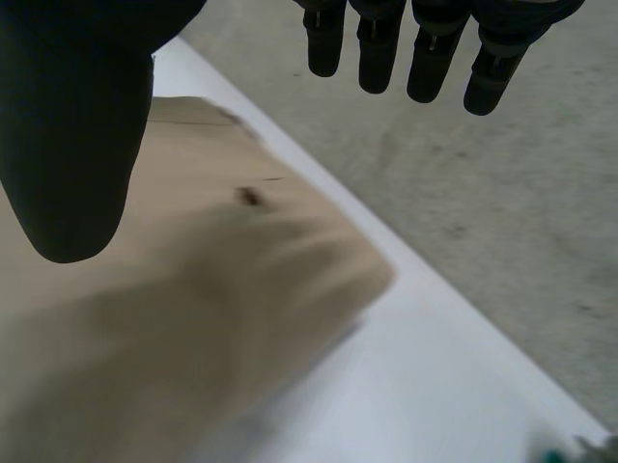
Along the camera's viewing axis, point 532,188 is 552 millimetres out.
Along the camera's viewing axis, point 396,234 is 656 millimetres out.
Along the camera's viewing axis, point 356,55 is 668 millimetres out.
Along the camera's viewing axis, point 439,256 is 622 millimetres out.
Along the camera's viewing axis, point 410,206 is 640 millimetres out.
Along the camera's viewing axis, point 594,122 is 511 millimetres out.
